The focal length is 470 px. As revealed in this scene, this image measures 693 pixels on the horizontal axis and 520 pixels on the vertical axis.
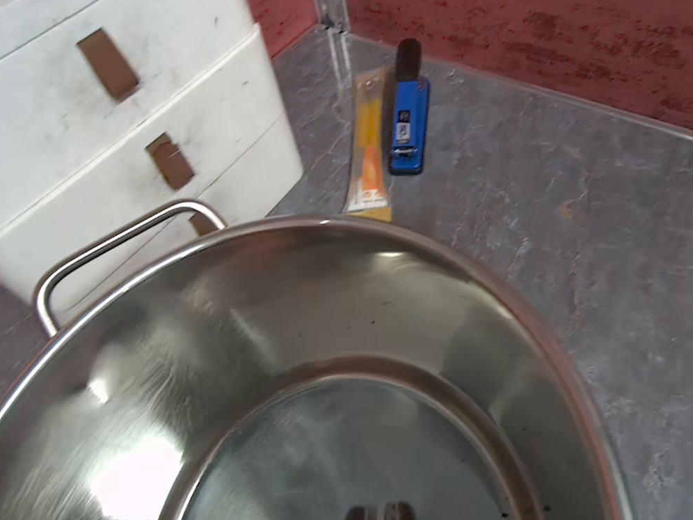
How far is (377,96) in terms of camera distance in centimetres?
56.1

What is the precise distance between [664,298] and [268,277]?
0.316m

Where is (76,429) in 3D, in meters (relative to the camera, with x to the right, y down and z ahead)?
(-0.138, 0.082, 0.252)

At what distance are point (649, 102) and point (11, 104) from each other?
24.07 inches

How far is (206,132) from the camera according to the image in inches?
15.74

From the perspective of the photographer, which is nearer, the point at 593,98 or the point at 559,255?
the point at 559,255

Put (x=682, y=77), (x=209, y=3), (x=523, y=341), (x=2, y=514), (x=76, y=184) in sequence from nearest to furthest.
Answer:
(x=523, y=341)
(x=2, y=514)
(x=76, y=184)
(x=209, y=3)
(x=682, y=77)

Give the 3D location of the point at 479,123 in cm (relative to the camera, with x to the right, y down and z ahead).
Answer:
(15.2, -14.4, 52.0)

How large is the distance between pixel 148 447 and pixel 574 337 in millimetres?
312

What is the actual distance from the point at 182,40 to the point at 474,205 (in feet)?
0.932

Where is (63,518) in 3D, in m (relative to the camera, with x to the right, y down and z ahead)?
(-0.141, 0.122, 0.247)

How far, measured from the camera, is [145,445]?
0.960 feet

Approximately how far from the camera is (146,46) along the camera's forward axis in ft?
1.111

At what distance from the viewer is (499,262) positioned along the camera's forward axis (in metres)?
0.412

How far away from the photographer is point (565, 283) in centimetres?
38.8

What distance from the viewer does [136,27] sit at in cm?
32.9

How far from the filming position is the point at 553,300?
1.251 ft

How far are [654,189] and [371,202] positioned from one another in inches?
10.65

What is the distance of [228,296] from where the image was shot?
0.929 feet

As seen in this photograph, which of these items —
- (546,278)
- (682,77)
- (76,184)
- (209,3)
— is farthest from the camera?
(682,77)

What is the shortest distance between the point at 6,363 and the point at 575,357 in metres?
0.495

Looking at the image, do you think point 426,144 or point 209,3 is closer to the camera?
point 209,3

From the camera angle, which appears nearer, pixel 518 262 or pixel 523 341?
pixel 523 341
